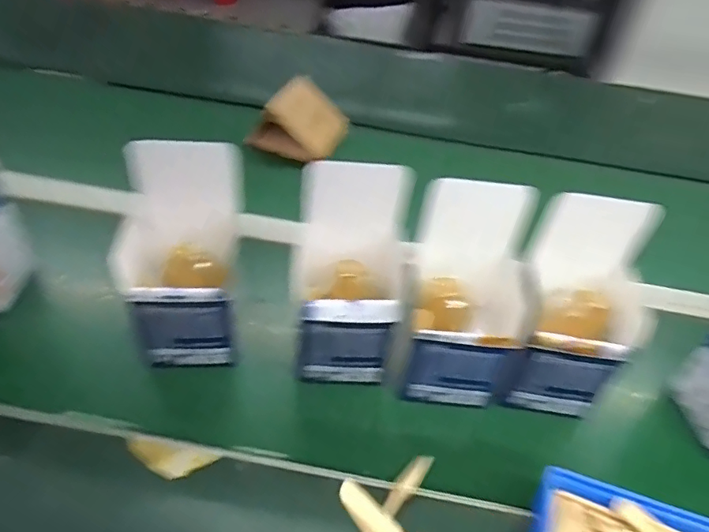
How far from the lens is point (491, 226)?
425mm

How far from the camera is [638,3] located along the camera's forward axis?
195.4cm

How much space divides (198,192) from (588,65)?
2.08 meters

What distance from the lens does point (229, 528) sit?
14.94 inches

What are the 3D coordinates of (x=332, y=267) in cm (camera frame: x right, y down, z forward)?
(-1.9, 0.2, 45.5)

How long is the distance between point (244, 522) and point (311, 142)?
496mm

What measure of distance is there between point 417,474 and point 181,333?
0.22 meters

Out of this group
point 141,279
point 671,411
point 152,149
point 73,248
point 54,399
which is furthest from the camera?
point 54,399

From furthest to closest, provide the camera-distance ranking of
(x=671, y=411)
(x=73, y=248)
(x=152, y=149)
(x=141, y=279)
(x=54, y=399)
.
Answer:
(x=54, y=399)
(x=73, y=248)
(x=671, y=411)
(x=141, y=279)
(x=152, y=149)

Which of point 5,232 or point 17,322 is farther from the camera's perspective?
point 17,322

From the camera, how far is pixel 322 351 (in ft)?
1.49

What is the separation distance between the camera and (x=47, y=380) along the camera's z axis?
0.69 metres

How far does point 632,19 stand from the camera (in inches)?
77.22

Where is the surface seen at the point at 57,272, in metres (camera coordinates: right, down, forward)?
(-0.352, 0.008, 0.608)

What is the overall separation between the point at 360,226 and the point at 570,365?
208mm

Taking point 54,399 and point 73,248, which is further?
point 54,399

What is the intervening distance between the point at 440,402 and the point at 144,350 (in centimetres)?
26.8

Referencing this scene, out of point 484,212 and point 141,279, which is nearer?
point 484,212

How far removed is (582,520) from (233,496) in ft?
0.85

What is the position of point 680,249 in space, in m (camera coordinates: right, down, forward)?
(0.817, -0.041, 1.289)

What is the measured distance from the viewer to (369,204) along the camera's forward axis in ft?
1.42

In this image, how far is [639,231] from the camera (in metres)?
0.41

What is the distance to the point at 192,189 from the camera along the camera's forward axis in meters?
0.44
